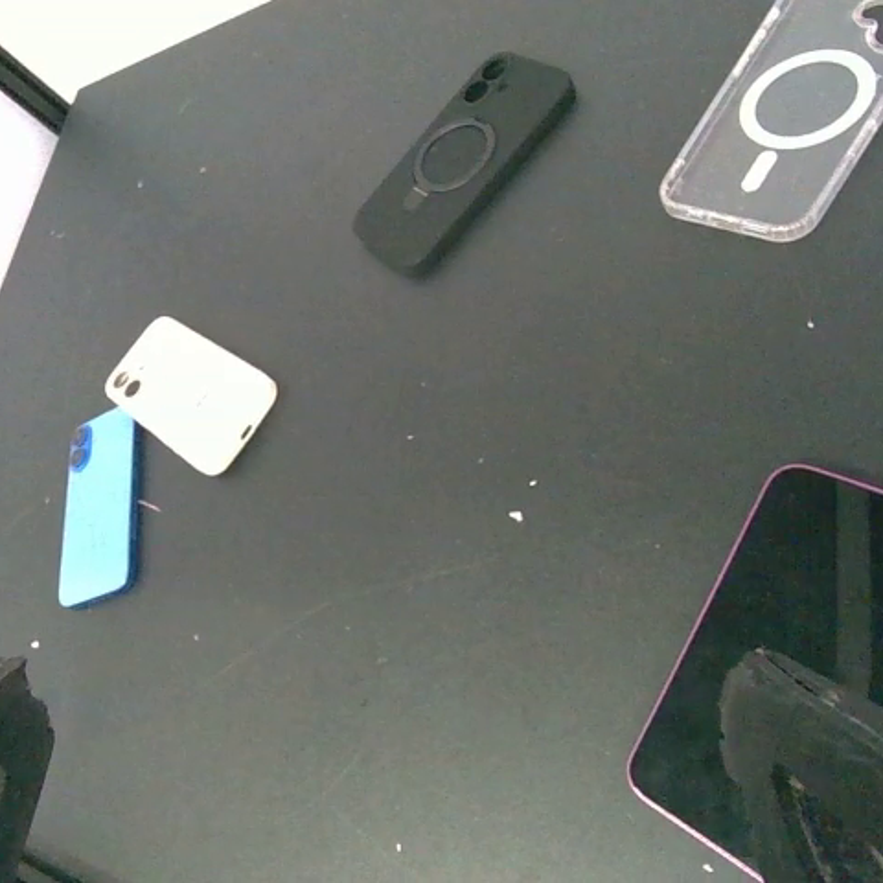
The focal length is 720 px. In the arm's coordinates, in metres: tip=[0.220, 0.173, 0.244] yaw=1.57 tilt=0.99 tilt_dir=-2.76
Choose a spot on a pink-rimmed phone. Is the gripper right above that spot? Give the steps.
Pink-rimmed phone: pixel (823, 628)
Where the gripper would land: (686, 750)
Offset right in the picture ≈ 0.056 m
Offset up in the picture ≈ 0.041 m
Picture right, in the arm's axes = (cos(yaw), sin(yaw)) = (cos(1.57), sin(1.57)) = (0.001, 1.000)
Picture up, in the arm's axes = (-sin(yaw), cos(yaw)) = (-1.000, 0.001)
Move = offset right × picture right + offset up × picture up = 0.056 × (0.001, 1.000) + 0.041 × (-1.000, 0.001) = (-0.041, 0.056) m
Target = tip + move = (0.220, 0.173) + (-0.041, 0.056) = (0.179, 0.229) m
Distance to move = √((-0.041)² + 0.056²) = 0.069 m
Lined up (within 0.02 m)? 0.069 ≥ 0.02, so no
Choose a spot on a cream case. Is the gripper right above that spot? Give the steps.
Cream case: pixel (192, 390)
Where the gripper would land: (686, 750)
Offset right in the picture ≈ -0.276 m
Offset up in the picture ≈ 0.233 m
Picture right, in the arm's axes = (cos(yaw), sin(yaw)) = (cos(1.57), sin(1.57)) = (0.001, 1.000)
Picture up, in the arm's axes = (-sin(yaw), cos(yaw)) = (-1.000, 0.001)
Move = offset right × picture right + offset up × picture up = -0.276 × (0.001, 1.000) + 0.233 × (-1.000, 0.001) = (-0.233, -0.276) m
Target = tip + move = (0.220, 0.173) + (-0.233, -0.276) = (-0.013, -0.103) m
Distance to move = √((-0.233)² + (-0.276)²) = 0.361 m
Lined up (within 0.02 m)? 0.361 ≥ 0.02, so no
